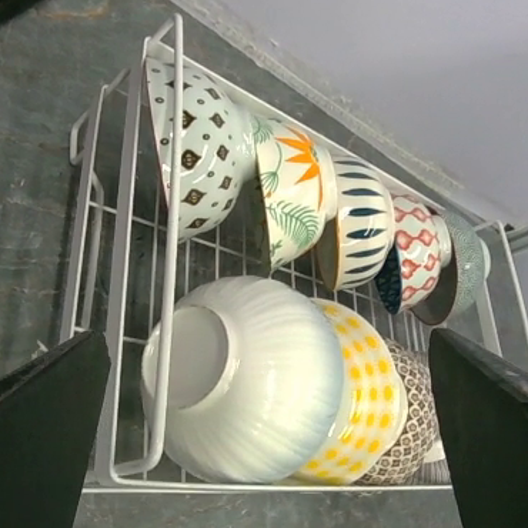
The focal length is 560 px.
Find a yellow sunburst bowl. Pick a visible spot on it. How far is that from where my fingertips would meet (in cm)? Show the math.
Where the fingertips would meet: at (265, 342), depth ≈ 14.9 cm
Yellow sunburst bowl: at (371, 417), depth ≈ 31.9 cm
Ahead = object depth - fingertip depth = 31.9 - 14.9 = 17.0 cm
Right of the fingertips ≈ 5.8 cm
Down from the fingertips ≈ 6.5 cm
Distance = sqrt(ahead^2 + right^2 + down^2) = sqrt(17.0^2 + 5.8^2 + 6.5^2) = 19.1 cm
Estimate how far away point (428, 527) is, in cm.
54.5
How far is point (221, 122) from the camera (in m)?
0.322
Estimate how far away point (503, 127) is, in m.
0.729
